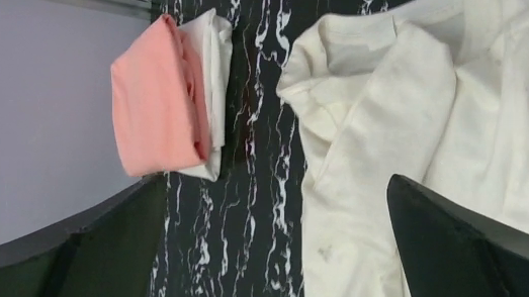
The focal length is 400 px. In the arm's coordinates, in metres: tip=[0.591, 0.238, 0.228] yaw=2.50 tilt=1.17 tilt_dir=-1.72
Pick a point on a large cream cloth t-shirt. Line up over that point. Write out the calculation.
Large cream cloth t-shirt: at (461, 90)
Spot straight below the gripper: (492, 172)
Offset right in the picture ≈ -0.021 m
Offset up in the picture ≈ 0.064 m
Picture right, in the arm's axes = (cos(yaw), sin(yaw)) = (cos(2.50), sin(2.50)) = (-0.801, 0.598)
Picture up, in the arm's axes = (-sin(yaw), cos(yaw)) = (-0.598, -0.801)
Move = offset right × picture right + offset up × picture up = -0.021 × (-0.801, 0.598) + 0.064 × (-0.598, -0.801) = (-0.021, -0.064) m
Goal = tip + move = (0.591, 0.238) + (-0.021, -0.064) = (0.570, 0.174) m
Length of the move = √((-0.021)² + (-0.064)²) = 0.067 m
Lined up to begin with (within 0.02 m)? 0.067 ≥ 0.02, so no
